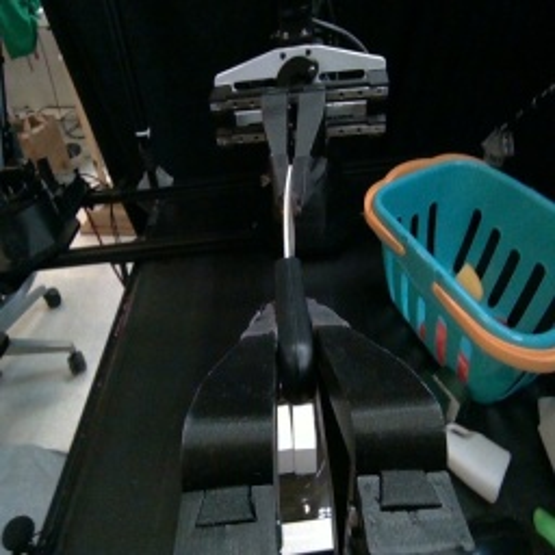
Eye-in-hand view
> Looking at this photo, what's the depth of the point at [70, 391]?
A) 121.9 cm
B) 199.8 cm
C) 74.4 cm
A
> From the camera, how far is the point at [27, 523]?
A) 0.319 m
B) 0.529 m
A
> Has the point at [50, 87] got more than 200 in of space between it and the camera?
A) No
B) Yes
A
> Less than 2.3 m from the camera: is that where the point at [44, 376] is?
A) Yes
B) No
A
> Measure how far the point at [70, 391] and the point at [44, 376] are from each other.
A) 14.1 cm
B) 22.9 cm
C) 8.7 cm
A
